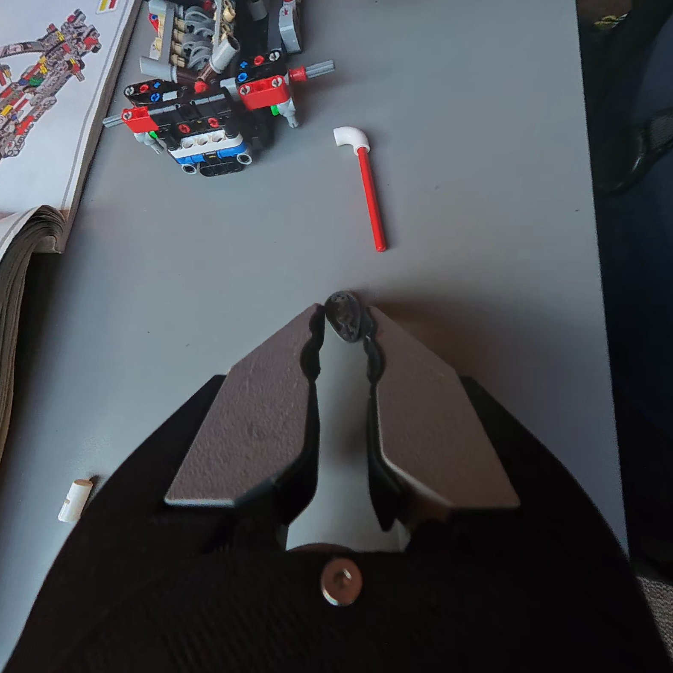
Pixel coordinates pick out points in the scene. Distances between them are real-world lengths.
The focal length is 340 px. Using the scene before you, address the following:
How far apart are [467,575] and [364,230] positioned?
145 millimetres

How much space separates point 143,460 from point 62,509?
12.6cm

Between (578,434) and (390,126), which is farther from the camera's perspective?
(390,126)

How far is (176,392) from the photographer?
0.544ft

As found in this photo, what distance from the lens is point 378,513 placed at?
0.126 m

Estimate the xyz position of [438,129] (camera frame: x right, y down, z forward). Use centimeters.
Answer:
(5.1, -10.3, 17.2)

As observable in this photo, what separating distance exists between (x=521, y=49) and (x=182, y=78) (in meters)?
0.170

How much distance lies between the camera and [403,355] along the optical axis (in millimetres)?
102

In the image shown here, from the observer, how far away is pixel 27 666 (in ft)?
0.149

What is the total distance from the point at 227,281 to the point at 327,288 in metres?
0.053

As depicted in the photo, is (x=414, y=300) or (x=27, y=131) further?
(x=27, y=131)

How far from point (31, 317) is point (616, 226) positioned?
0.328 m

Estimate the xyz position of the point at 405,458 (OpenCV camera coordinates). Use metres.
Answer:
(0.015, 0.026, 0.071)

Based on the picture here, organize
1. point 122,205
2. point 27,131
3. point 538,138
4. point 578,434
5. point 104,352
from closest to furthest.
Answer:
point 578,434 → point 538,138 → point 104,352 → point 122,205 → point 27,131

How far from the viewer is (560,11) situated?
0.569 feet

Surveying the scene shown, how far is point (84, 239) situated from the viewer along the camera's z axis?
0.203 m

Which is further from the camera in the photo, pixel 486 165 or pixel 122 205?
pixel 122 205

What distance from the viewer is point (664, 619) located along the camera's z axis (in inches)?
23.77

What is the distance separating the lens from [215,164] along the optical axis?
0.185 m

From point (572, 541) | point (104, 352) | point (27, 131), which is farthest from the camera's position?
point (27, 131)

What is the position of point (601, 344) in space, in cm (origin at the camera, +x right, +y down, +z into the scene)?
(10.4, 0.3, 13.1)

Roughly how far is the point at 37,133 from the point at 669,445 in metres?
0.440

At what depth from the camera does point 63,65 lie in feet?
0.790
